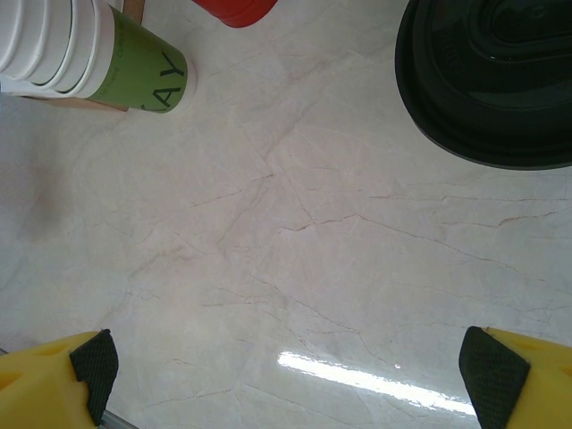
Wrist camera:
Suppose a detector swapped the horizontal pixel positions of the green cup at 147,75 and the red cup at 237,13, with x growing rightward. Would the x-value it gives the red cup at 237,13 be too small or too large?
Too small

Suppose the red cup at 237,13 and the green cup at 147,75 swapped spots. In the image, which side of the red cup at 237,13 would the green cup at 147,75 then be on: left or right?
Right

